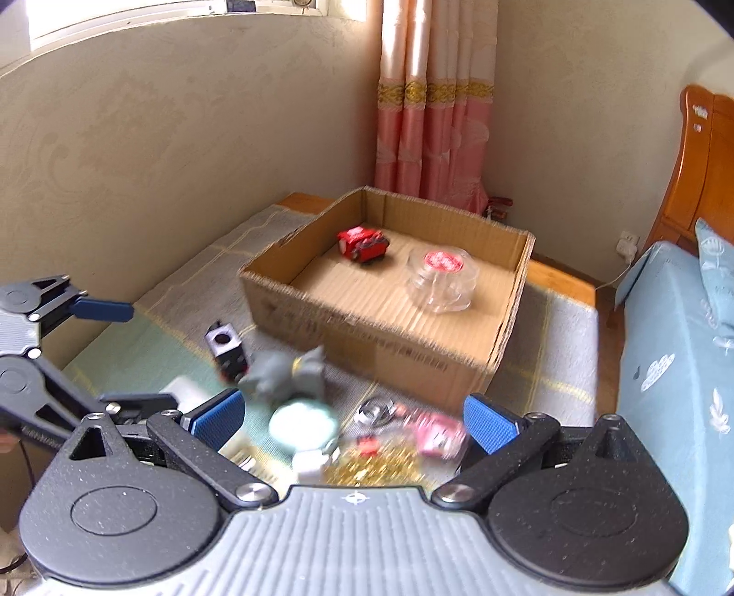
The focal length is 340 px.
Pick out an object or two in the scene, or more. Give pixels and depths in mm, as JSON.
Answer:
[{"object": "open cardboard box", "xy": [381, 339], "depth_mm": 276}, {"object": "red label", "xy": [443, 261], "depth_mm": 367}, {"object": "mint round case", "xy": [303, 427], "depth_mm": 267}, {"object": "black toy train", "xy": [226, 349], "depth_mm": 292}, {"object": "red toy train", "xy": [364, 245], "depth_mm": 417}]

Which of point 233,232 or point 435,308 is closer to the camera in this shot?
point 435,308

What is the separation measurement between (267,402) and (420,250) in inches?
9.32

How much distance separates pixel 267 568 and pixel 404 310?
0.35 meters

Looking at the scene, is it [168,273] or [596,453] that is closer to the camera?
[596,453]

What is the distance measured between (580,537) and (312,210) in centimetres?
58.8

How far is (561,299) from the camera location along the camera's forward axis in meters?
0.41

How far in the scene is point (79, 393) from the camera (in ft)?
0.44

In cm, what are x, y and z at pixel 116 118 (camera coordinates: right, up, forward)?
(-29.2, 23.9, 28.7)

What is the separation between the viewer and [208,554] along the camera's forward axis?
38 mm

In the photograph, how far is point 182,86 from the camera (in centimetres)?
34.2

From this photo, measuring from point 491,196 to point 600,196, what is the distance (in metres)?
0.47

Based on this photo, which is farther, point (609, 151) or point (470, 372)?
point (609, 151)

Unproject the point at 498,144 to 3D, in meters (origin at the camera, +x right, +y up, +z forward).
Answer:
(0.570, 0.683, 1.160)

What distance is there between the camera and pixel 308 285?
0.40 metres

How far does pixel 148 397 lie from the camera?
0.17 meters

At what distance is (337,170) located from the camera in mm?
743

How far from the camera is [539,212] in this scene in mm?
1238
